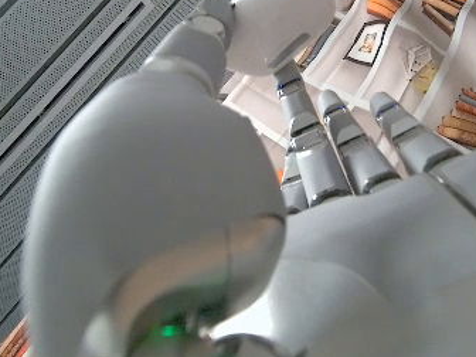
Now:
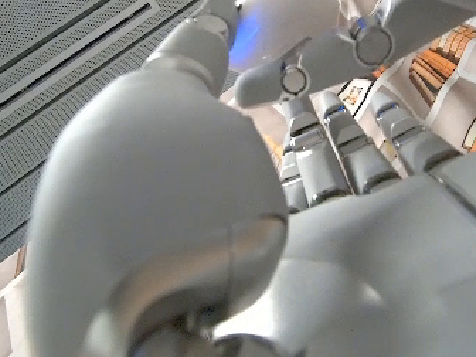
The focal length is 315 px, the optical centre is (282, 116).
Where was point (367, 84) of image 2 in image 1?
[381, 28]
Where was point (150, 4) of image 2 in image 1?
[144, 3]
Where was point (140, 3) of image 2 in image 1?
[134, 3]
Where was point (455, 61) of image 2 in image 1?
out of view
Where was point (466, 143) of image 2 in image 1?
out of view
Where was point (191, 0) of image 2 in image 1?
out of view
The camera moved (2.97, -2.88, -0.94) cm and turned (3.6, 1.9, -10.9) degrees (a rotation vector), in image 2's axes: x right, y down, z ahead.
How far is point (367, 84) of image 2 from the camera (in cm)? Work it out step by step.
Match in image 1: (381, 28)
Lens distortion: small, but non-square pixels can throw off triangulation
Estimated depth: about 76.4 cm
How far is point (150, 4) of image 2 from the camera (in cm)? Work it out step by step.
Match in image 1: (144, 3)
Lens distortion: small, but non-square pixels can throw off triangulation
Estimated depth: about 132.0 cm
